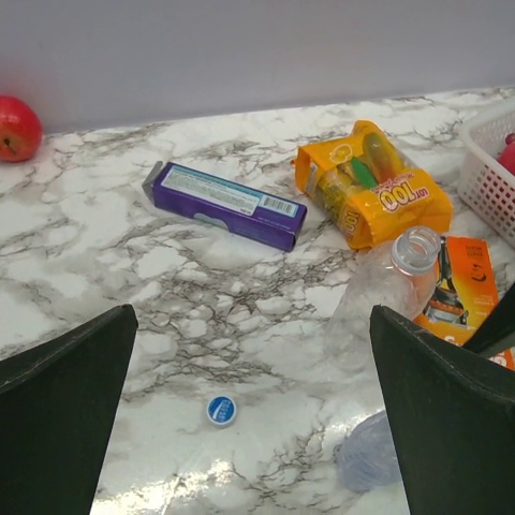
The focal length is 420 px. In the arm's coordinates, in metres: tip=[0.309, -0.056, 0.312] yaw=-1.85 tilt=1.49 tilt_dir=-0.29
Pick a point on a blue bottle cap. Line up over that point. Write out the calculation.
Blue bottle cap: at (221, 408)
Going straight down, the gripper lands at: (236, 465)
Offset right in the picture ≈ -0.017 m
Offset up in the picture ≈ 0.047 m
Picture right, in the arm's axes = (cos(yaw), sin(yaw)) = (cos(-1.85), sin(-1.85)) = (-0.276, -0.961)
Picture up, in the arm's axes = (-sin(yaw), cos(yaw)) = (0.961, -0.276)
Move = offset right × picture right + offset up × picture up = -0.017 × (-0.276, -0.961) + 0.047 × (0.961, -0.276) = (0.050, 0.003) m
New position = tip + move = (0.309, -0.056) + (0.050, 0.003) = (0.359, -0.053) m
Distance to move = √(0.050² + 0.003²) = 0.050 m
Already lined up (within 0.02 m)? 0.050 ≥ 0.02, so no
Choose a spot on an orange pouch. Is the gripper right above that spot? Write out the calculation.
Orange pouch: at (355, 176)
Going straight down, the gripper lands at: (236, 465)
Offset right in the picture ≈ 0.131 m
Offset up in the picture ≈ 0.309 m
Picture right, in the arm's axes = (cos(yaw), sin(yaw)) = (cos(-1.85), sin(-1.85)) = (-0.276, -0.961)
Picture up, in the arm's axes = (-sin(yaw), cos(yaw)) = (0.961, -0.276)
Move = offset right × picture right + offset up × picture up = 0.131 × (-0.276, -0.961) + 0.309 × (0.961, -0.276) = (0.261, -0.211) m
New position = tip + move = (0.309, -0.056) + (0.261, -0.211) = (0.570, -0.267) m
Distance to move = √(0.261² + (-0.211)²) = 0.336 m
Lined up (within 0.02 m)? 0.336 ≥ 0.02, so no
